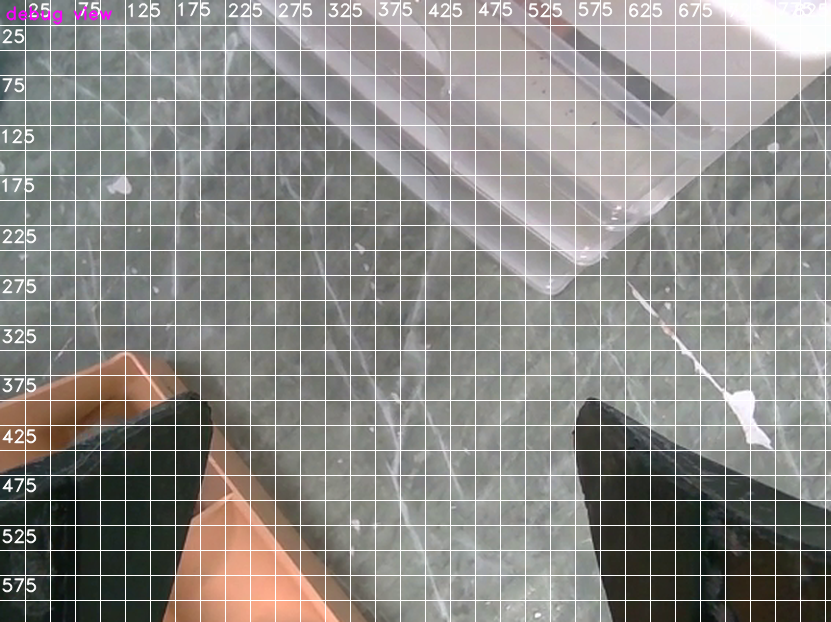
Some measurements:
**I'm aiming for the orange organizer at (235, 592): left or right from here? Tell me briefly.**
Left, I think.

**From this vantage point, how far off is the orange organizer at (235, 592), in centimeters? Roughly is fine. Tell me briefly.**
Depth: 29 centimetres.

